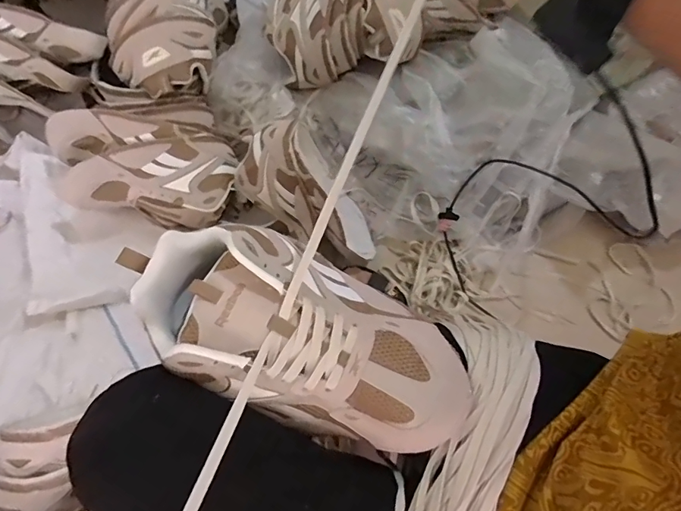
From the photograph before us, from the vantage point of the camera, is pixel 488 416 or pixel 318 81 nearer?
pixel 488 416

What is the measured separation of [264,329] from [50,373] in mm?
458

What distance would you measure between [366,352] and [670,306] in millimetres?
674

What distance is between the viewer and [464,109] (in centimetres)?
72.2

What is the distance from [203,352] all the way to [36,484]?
30.8cm

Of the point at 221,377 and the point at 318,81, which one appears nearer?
the point at 221,377

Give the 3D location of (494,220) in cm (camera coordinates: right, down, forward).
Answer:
(26.5, -6.1, 74.8)

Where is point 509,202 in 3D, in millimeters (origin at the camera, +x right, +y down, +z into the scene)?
(281, -89, 718)

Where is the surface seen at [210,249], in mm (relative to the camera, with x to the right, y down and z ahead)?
(-116, -6, 385)

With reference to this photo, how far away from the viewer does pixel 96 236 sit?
0.706 metres

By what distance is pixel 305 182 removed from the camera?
0.645 m

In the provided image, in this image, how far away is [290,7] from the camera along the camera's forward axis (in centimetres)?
71.7

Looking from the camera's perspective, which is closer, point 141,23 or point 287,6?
point 141,23

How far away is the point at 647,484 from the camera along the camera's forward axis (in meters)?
0.251

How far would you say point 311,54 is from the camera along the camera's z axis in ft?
2.372

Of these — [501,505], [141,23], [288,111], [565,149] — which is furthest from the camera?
[288,111]

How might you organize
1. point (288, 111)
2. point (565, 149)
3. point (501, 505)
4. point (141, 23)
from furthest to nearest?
point (288, 111), point (565, 149), point (141, 23), point (501, 505)

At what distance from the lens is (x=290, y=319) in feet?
1.081

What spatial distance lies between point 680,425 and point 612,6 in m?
0.304

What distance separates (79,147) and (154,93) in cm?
13.6

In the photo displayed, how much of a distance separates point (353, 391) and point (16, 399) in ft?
1.724

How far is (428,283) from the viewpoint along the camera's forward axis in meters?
0.711

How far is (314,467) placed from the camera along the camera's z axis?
1.073 feet
